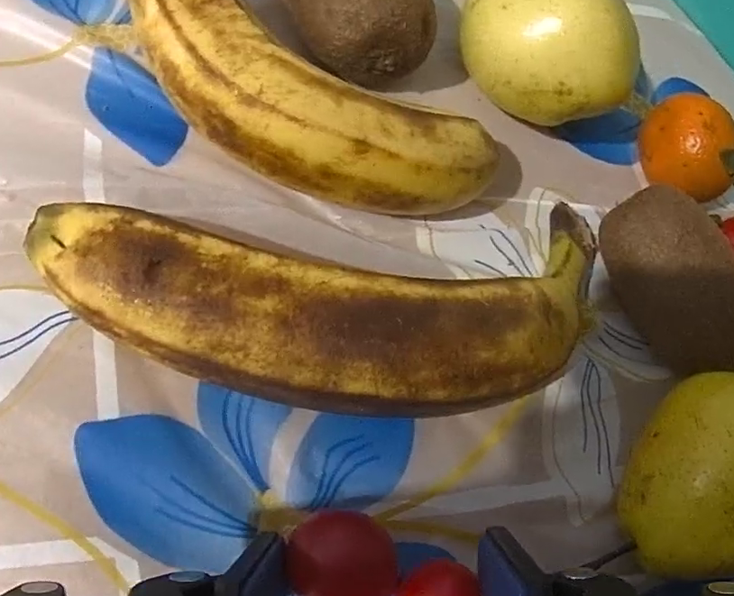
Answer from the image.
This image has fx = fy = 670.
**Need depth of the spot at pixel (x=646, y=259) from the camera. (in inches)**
7.8 in

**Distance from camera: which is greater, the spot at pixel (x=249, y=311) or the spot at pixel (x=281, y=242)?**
the spot at pixel (x=281, y=242)

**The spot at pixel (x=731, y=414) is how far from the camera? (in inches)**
6.4 in

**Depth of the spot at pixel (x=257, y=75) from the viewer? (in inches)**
6.7 in

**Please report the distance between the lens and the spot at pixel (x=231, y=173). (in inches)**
7.7 in

